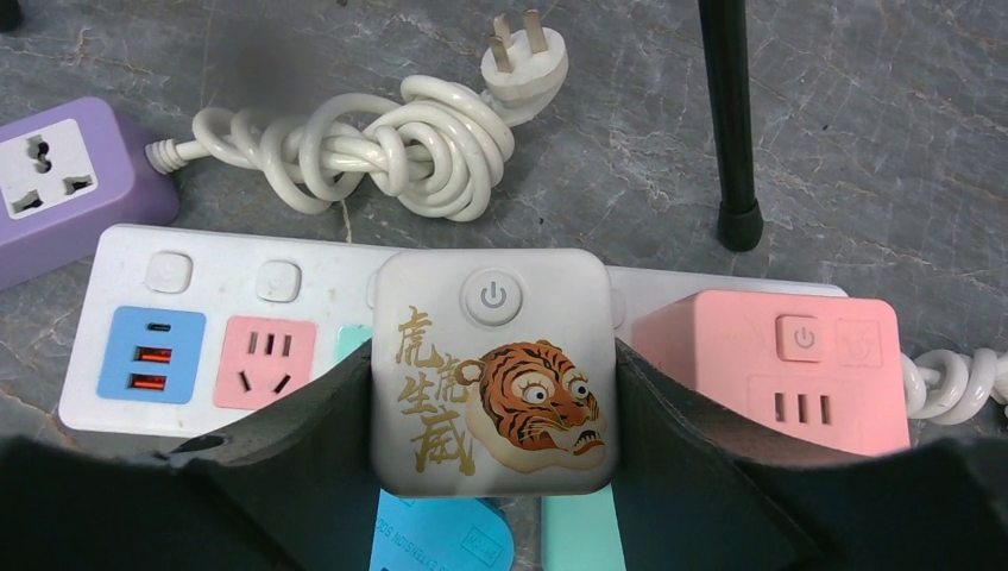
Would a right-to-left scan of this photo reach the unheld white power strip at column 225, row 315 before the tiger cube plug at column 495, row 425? No.
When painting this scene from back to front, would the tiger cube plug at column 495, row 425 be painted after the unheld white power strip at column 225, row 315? Yes.
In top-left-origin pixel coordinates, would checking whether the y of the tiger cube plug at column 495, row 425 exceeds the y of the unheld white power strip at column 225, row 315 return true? Yes.
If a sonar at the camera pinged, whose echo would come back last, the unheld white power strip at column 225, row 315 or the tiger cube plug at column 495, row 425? The unheld white power strip.
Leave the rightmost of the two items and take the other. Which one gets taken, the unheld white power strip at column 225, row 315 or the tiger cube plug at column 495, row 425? The unheld white power strip.
